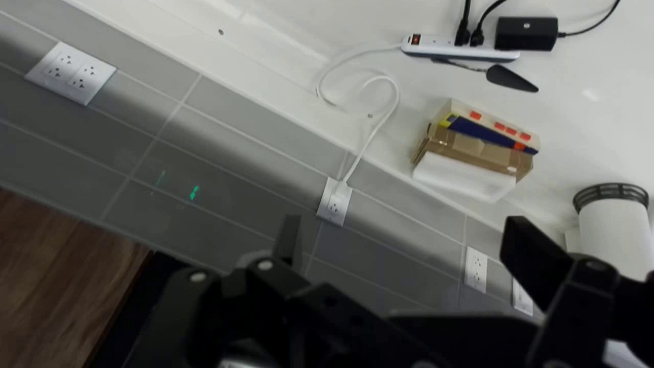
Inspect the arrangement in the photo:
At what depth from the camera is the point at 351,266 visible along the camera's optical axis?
0.876 metres

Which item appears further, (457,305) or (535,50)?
(457,305)

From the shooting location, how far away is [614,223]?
0.971 m

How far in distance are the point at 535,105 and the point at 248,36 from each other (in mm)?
678

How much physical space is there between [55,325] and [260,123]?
2.184 ft

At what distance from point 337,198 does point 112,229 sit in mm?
488

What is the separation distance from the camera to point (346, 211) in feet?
3.043

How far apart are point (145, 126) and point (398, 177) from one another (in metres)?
0.650

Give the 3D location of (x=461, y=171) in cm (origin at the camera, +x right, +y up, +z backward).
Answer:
(33.7, 3.6, -95.5)

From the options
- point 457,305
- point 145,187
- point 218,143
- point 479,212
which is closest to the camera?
point 145,187

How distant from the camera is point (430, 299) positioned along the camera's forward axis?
0.937m

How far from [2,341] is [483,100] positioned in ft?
2.932

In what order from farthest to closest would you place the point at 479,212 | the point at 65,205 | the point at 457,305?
1. the point at 479,212
2. the point at 457,305
3. the point at 65,205

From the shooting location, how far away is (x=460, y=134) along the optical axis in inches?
35.88

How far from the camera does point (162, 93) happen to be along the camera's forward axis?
84.1 centimetres

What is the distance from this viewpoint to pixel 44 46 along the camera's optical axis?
2.516ft

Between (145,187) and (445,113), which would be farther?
(445,113)

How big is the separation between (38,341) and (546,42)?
817 millimetres

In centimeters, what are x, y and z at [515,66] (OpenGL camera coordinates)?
(38.0, 24.3, -76.5)

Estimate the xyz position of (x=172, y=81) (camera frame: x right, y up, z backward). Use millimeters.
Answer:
(-361, 240, -864)

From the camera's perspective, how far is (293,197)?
88.1 cm

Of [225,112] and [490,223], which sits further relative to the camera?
[490,223]

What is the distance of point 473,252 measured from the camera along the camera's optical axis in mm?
1067
